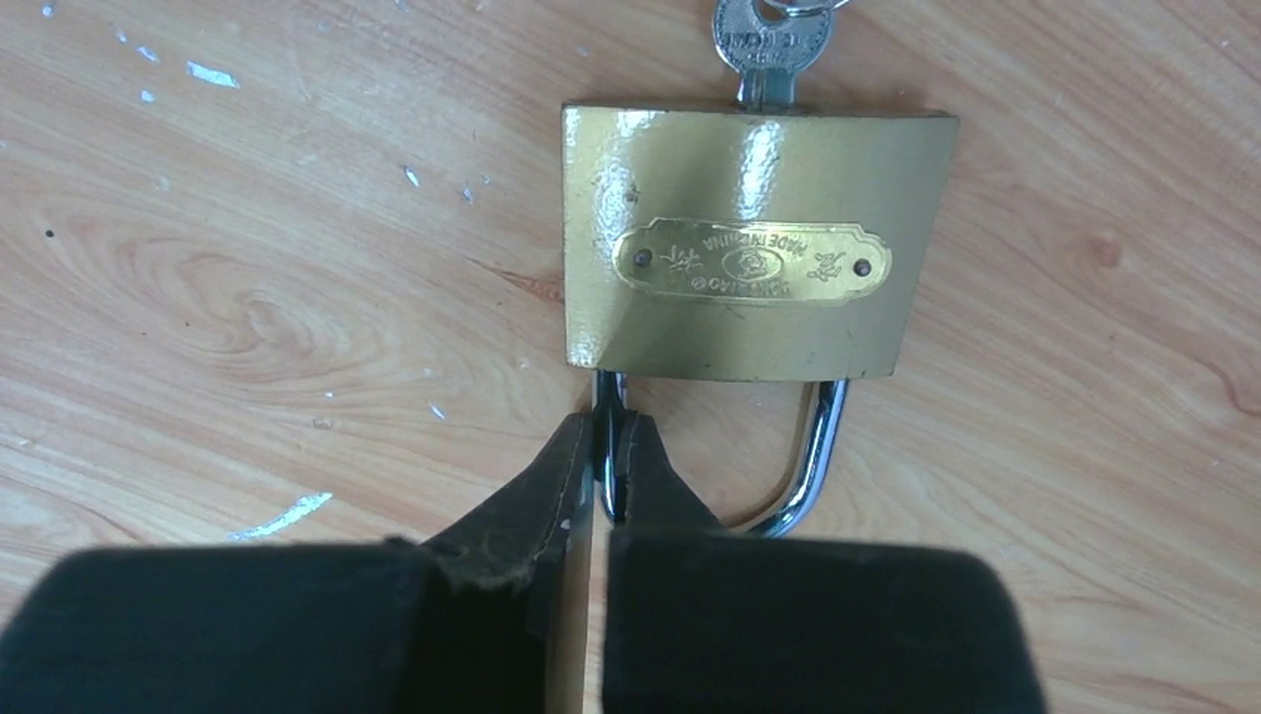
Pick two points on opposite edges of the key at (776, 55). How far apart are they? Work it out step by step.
Physical size ~ 1.7 cm
Endpoints: (720, 55), (820, 55)
Apparent size = 820 - 720 = 100 px
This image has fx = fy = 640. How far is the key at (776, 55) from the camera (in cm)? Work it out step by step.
Distance from the camera = focal length * physical size / apparent size = 640 * 1.7 / 100 = 10.9 cm
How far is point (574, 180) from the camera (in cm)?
11.2
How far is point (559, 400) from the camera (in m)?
0.15
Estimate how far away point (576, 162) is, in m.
0.11
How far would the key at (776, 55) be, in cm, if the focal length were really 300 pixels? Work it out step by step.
Distance from the camera = focal length * physical size / apparent size = 300 * 1.7 / 100 = 5.1 cm
